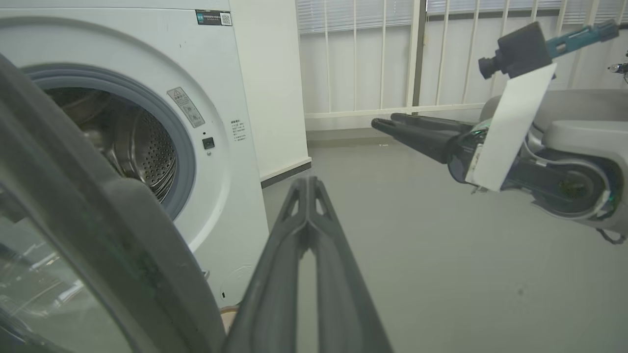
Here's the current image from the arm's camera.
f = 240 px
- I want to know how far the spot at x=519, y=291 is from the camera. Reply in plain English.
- Estimated at 63 cm.
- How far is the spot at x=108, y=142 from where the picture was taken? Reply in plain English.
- I'd say 70 cm.
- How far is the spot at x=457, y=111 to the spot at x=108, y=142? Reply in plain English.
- approx 187 cm
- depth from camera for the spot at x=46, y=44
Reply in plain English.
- Its depth is about 32 cm.
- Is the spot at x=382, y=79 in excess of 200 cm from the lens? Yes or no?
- no
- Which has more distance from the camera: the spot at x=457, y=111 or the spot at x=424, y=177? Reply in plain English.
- The spot at x=457, y=111, I'd say.
